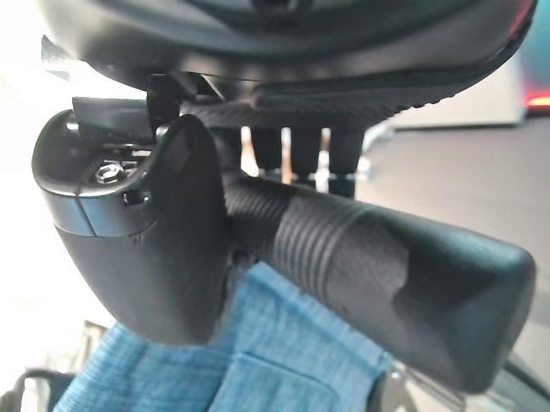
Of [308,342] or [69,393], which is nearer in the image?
[69,393]

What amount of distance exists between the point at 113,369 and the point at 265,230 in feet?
0.35

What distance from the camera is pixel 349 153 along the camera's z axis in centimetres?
11.6

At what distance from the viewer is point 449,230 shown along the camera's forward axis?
65mm

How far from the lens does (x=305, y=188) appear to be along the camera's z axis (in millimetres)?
85

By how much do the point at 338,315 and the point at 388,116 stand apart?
0.190ft

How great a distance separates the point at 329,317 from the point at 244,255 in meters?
0.17

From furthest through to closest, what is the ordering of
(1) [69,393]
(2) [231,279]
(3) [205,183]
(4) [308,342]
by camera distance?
1. (4) [308,342]
2. (1) [69,393]
3. (2) [231,279]
4. (3) [205,183]

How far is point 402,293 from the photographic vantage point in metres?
0.06

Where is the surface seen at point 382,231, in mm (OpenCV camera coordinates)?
(28, 4, 65)

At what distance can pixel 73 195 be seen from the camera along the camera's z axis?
0.165ft

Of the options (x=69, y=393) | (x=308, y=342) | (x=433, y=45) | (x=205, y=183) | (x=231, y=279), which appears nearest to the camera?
(x=433, y=45)

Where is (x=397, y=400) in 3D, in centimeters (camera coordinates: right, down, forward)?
(15.0, 22.3, 30.7)

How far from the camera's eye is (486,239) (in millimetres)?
62

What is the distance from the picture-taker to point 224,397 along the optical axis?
0.16 m

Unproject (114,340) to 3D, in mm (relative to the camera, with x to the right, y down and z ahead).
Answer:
(-73, 59, 121)

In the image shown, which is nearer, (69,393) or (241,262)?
(241,262)

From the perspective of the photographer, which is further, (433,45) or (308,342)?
(308,342)

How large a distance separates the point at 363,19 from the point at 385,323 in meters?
0.06

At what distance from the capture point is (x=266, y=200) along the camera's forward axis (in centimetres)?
8.4

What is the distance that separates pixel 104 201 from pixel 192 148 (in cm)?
2.3

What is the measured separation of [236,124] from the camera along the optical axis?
0.08 m

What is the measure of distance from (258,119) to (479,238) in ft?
0.22
